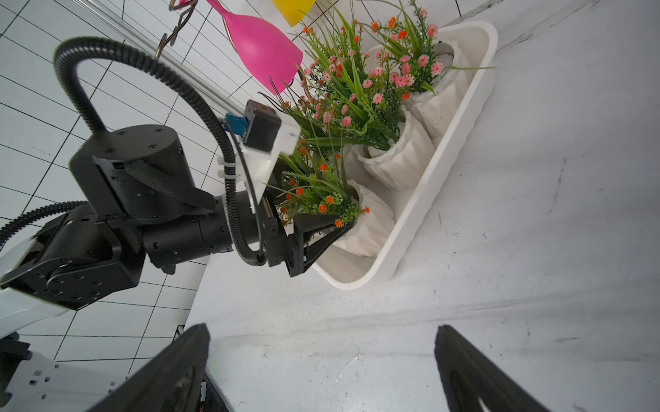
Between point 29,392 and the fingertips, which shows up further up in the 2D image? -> the fingertips
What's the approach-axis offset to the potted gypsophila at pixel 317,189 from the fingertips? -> 19 centimetres
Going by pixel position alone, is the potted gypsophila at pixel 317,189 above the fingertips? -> yes
